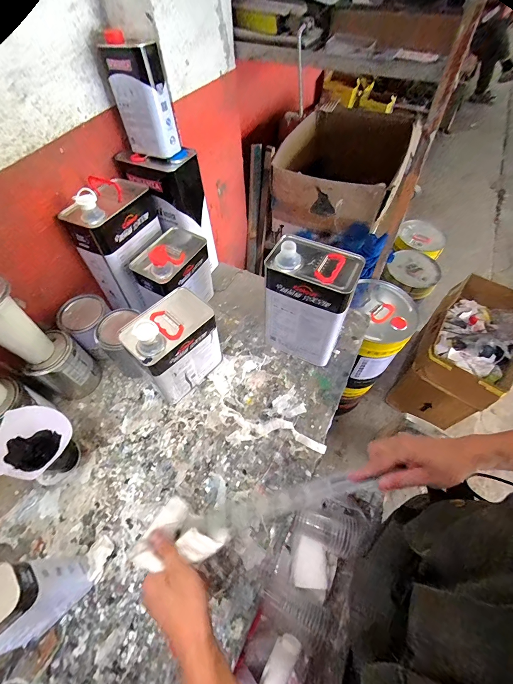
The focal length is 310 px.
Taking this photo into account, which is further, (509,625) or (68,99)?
(68,99)

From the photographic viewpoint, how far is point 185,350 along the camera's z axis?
0.574 m

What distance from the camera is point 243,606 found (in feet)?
1.625

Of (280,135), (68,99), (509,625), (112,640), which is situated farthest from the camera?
(280,135)

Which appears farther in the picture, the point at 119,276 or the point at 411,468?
the point at 119,276

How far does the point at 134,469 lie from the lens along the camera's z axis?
604 mm

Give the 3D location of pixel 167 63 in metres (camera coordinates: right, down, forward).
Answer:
(-0.168, -0.525, 0.561)

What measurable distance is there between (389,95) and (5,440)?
1.836m

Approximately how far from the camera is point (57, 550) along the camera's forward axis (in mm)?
538

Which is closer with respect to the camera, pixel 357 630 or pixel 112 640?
pixel 357 630

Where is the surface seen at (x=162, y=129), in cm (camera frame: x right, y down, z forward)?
(-18.9, -42.6, 60.1)

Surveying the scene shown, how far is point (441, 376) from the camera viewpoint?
1150 mm

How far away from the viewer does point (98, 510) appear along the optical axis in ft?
1.873

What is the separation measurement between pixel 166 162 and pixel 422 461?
72.1 cm

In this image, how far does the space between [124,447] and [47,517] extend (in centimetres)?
16.7

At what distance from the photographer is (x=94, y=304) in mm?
684

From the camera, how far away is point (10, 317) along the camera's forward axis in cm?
50.1

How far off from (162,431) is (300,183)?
0.770m

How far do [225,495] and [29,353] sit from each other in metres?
0.452

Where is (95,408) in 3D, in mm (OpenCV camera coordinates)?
(-356, 147, 681)

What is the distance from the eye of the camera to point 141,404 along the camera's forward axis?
678 millimetres

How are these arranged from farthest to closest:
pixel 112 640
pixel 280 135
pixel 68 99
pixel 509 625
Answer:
pixel 280 135 → pixel 68 99 → pixel 112 640 → pixel 509 625

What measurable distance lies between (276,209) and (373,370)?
64.0 cm
